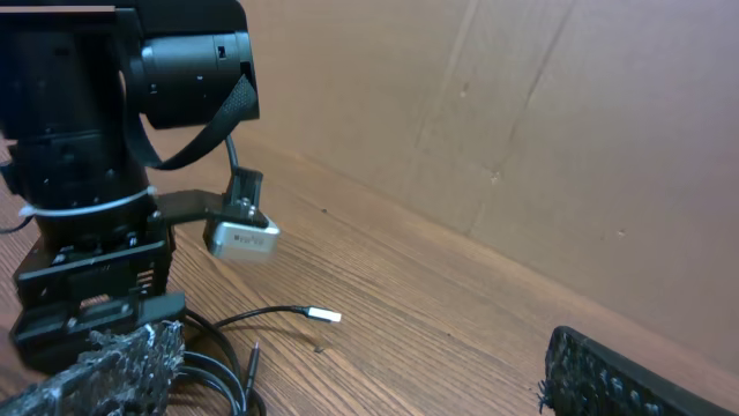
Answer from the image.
viewer distance to the point at (38, 200):
18.5 centimetres
z offset the point at (319, 38) from the point at (61, 231):
54.0 centimetres
estimated depth of the point at (469, 188):
63.1 centimetres
